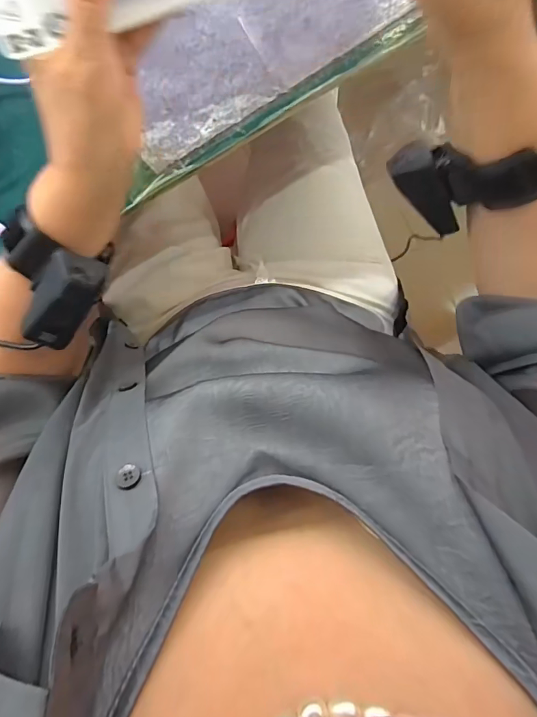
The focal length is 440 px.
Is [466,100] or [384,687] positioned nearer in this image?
[384,687]

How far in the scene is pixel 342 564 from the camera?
206mm

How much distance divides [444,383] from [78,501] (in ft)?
0.675

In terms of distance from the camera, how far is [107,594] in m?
0.181

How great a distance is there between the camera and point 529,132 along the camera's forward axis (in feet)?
0.817

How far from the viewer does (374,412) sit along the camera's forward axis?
23.5 centimetres

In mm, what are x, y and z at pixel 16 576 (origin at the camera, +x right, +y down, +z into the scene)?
(-112, 92, 202)

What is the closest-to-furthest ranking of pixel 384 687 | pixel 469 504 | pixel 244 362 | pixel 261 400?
pixel 384 687 → pixel 469 504 → pixel 261 400 → pixel 244 362

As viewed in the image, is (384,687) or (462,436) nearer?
(384,687)

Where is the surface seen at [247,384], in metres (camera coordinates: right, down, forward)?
(-0.014, 0.012, 0.258)

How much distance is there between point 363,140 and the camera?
1.007 metres

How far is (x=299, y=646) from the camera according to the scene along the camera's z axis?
0.187 m

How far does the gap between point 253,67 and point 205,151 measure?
7.4 cm

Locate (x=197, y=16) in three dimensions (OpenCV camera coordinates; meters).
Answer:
(-0.056, -0.268, 0.302)

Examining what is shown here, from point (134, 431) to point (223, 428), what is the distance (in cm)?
4.9

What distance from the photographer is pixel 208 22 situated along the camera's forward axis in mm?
304

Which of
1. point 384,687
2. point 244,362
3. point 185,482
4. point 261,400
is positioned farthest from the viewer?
point 244,362

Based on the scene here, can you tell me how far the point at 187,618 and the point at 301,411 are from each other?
106 mm

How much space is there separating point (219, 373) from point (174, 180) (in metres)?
0.166

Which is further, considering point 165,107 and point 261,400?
point 165,107

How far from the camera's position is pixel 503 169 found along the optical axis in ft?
0.870

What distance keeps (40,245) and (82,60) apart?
112 mm

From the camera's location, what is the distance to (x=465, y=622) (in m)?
0.187
